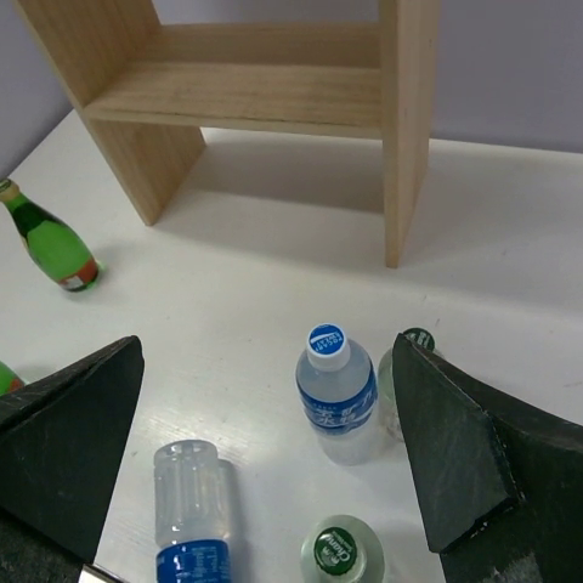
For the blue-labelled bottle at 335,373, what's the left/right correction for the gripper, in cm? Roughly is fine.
4 cm to the right

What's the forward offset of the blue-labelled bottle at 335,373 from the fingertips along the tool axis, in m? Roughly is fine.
0.09 m

